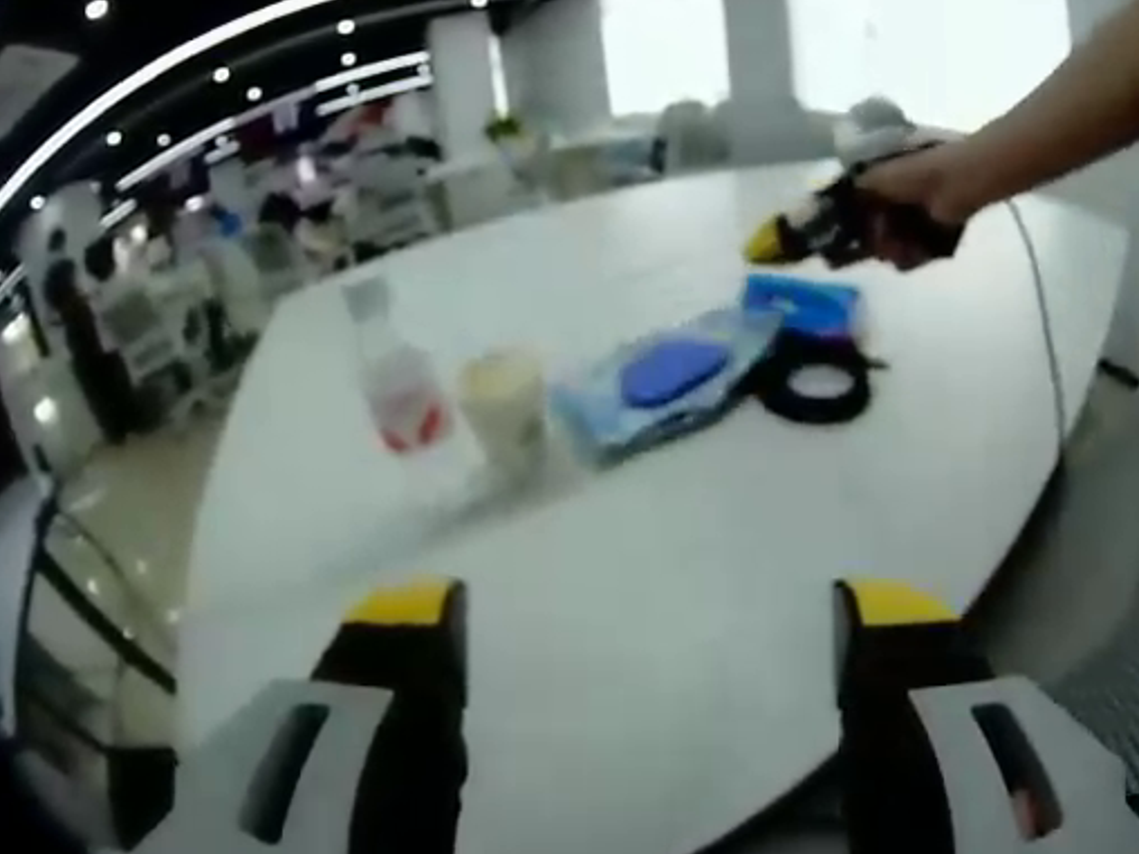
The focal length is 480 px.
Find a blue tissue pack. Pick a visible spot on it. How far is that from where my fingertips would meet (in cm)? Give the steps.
Where the fingertips would meet: at (632, 571), depth: about 12.4 cm
Blue tissue pack: at (610, 431), depth: about 36.2 cm
Forward = object depth - fingertip depth = 36.2 - 12.4 = 23.8 cm
Right of the fingertips: about -2.1 cm
Down from the fingertips: about -1.7 cm
Total distance = sqrt(forward^2 + right^2 + down^2) = sqrt(23.8^2 + (-2.1)^2 + (-1.7)^2) = 24.0 cm
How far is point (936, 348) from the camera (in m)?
0.44
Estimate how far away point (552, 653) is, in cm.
22.6
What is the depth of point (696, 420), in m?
0.38
